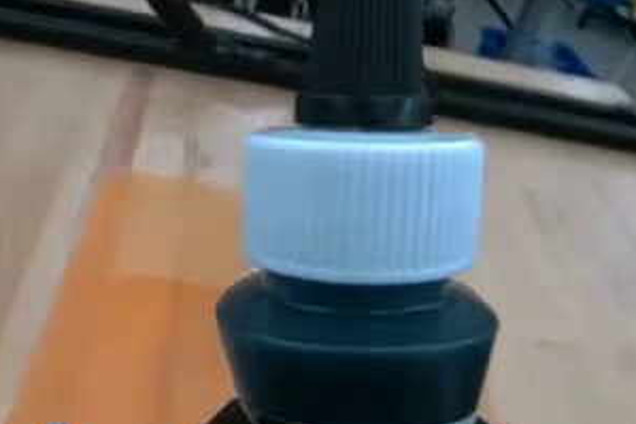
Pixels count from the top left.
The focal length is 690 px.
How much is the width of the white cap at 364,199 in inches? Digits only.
0.6
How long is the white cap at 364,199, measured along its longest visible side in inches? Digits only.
1.0
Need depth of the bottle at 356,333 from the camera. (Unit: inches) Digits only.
2.9
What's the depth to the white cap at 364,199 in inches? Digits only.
2.8
